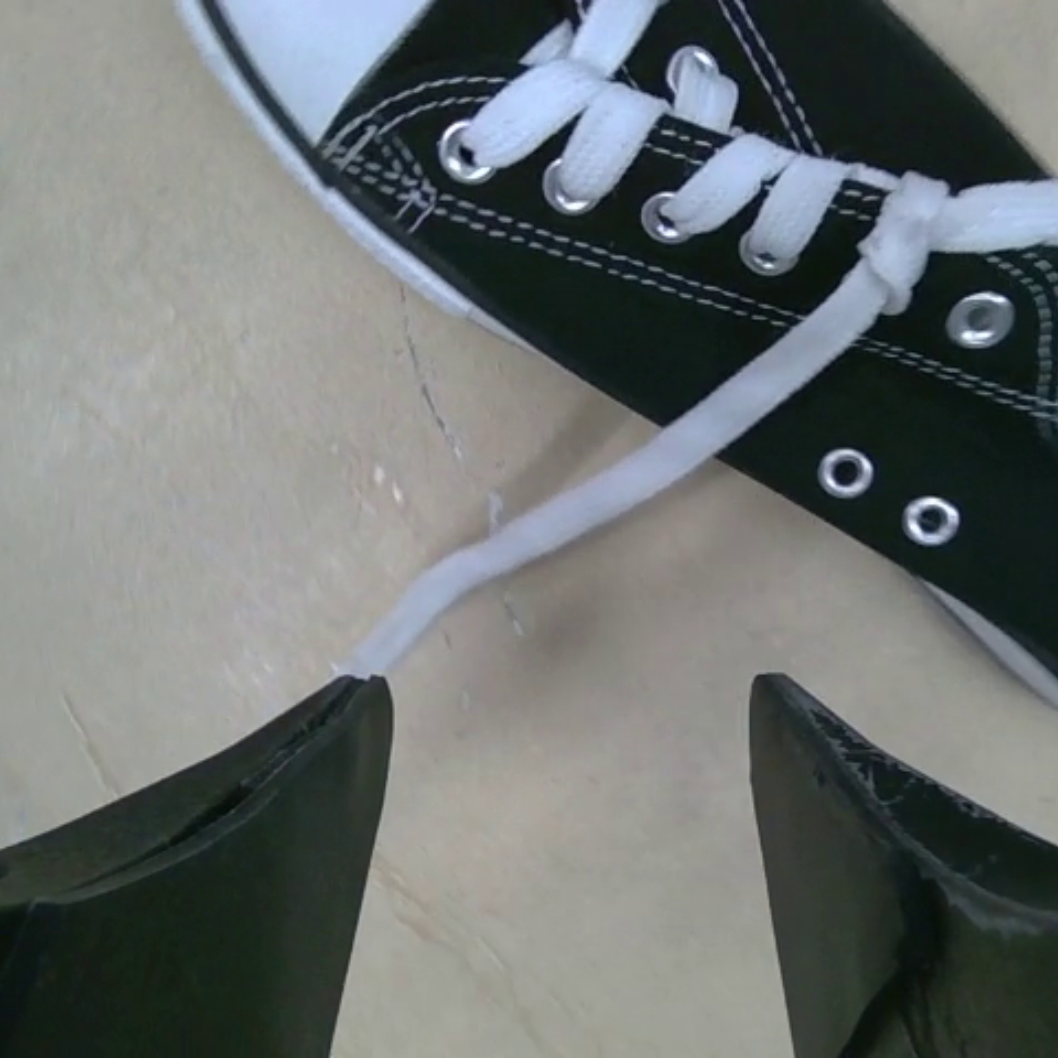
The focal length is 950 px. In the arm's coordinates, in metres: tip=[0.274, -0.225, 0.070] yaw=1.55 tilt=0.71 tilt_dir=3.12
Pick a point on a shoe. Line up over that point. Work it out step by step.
Shoe: pixel (891, 336)
Where the gripper would land: (578, 624)
Gap right in the image ≈ 0.052 m
Gap up in the image ≈ 0.057 m
Image right, in the arm's axes = (cos(yaw), sin(yaw)) = (cos(1.55), sin(1.55)) = (0.021, 1.000)
Image up, in the arm's axes = (-sin(yaw), cos(yaw)) = (-1.000, 0.021)
Move = gap right * image right + gap up * image up = 0.052 * (0.021, 1.000) + 0.057 * (-1.000, 0.021) = (-0.056, 0.053) m
Goal = tip + move = (0.274, -0.225) + (-0.056, 0.053) = (0.218, -0.172) m
Distance to move = sqrt((-0.056)^2 + 0.053^2) = 0.077 m
Lined up already (within 0.02 m)? 0.077 >= 0.02, so no
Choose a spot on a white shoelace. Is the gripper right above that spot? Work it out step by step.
White shoelace: pixel (988, 219)
Where the gripper would land: (578, 624)
Gap right in the image ≈ 0.061 m
Gap up in the image ≈ 0.073 m
Image right, in the arm's axes = (cos(yaw), sin(yaw)) = (cos(1.55), sin(1.55)) = (0.021, 1.000)
Image up, in the arm's axes = (-sin(yaw), cos(yaw)) = (-1.000, 0.021)
Move = gap right * image right + gap up * image up = 0.061 * (0.021, 1.000) + 0.073 * (-1.000, 0.021) = (-0.072, 0.063) m
Goal = tip + move = (0.274, -0.225) + (-0.072, 0.063) = (0.202, -0.162) m
Distance to move = sqrt((-0.072)^2 + 0.063^2) = 0.096 m
Lined up (within 0.02 m)? 0.096 >= 0.02, so no
